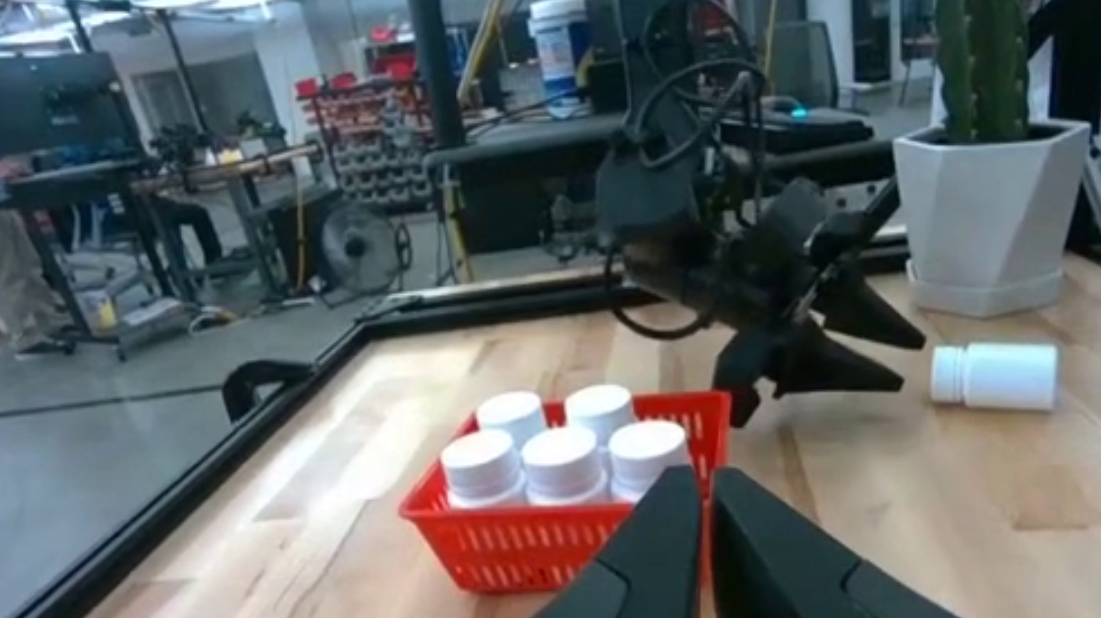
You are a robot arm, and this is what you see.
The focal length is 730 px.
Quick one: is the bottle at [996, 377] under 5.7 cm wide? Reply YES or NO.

YES

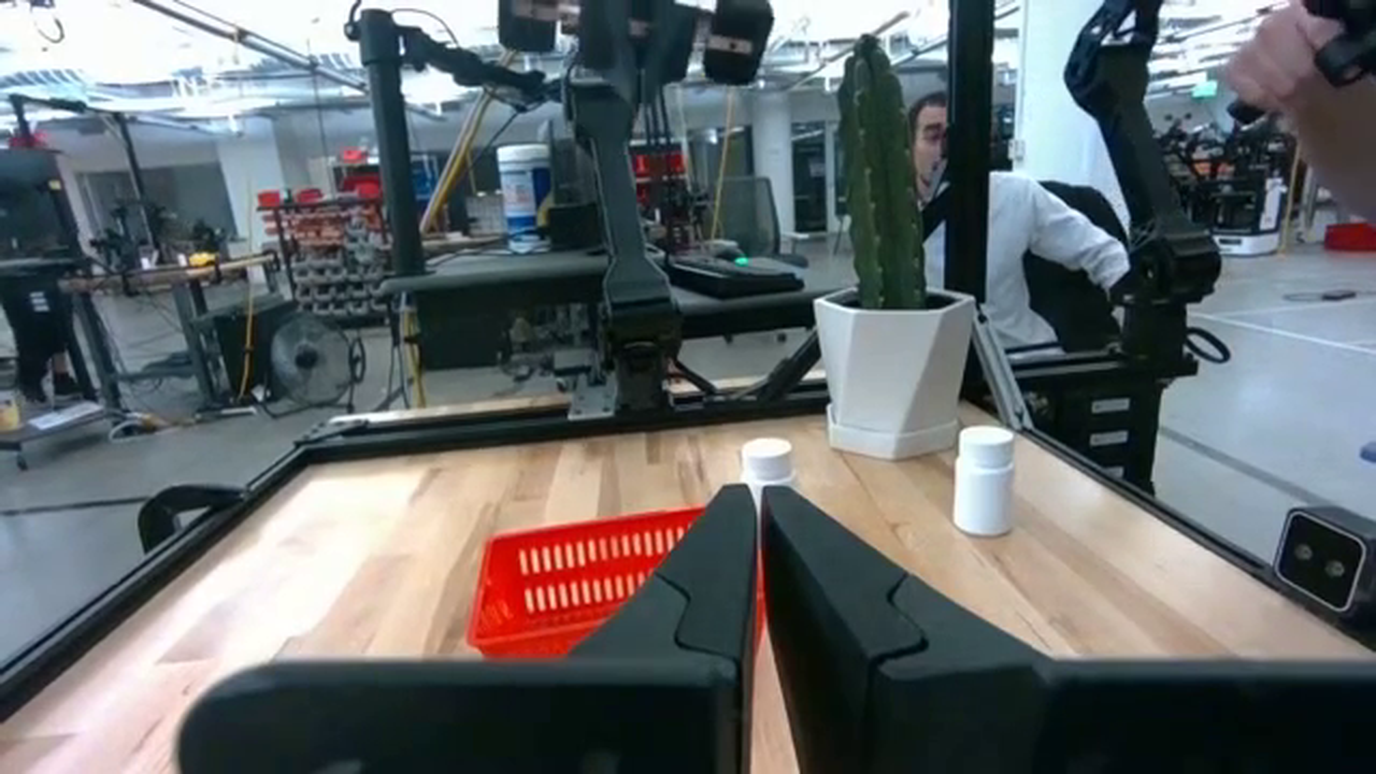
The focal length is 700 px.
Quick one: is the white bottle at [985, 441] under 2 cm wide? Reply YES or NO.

NO

